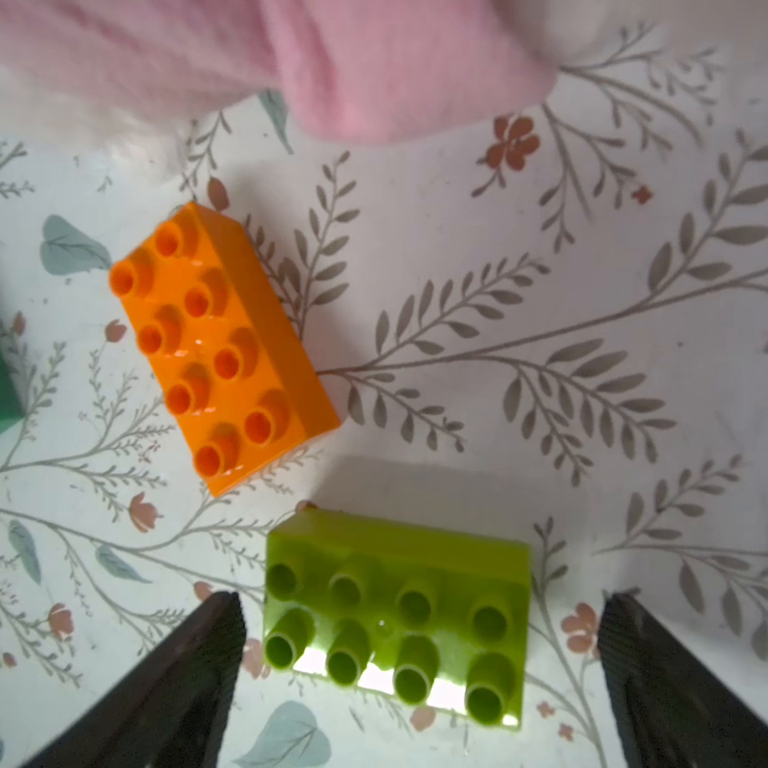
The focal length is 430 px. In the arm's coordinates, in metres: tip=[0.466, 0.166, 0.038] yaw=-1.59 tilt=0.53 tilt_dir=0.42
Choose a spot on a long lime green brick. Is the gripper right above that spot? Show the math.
Long lime green brick: pixel (395, 606)
Where the gripper would land: (426, 617)
Error right in the image ≈ -0.008 m
Error up in the image ≈ 0.002 m
Image right, in the arm's axes = (cos(yaw), sin(yaw)) = (cos(-1.59), sin(-1.59)) = (-0.019, -1.000)
Image up, in the arm's axes = (-sin(yaw), cos(yaw)) = (1.000, -0.019)
Move = error right × image right + error up × image up = -0.008 × (-0.019, -1.000) + 0.002 × (1.000, -0.019) = (0.002, 0.008) m
Goal = tip + move = (0.466, 0.166) + (0.002, 0.008) = (0.468, 0.174) m
Distance to move = √(0.002² + 0.008²) = 0.008 m
Lined up (within 0.02 m)? 0.008 < 0.02, so yes
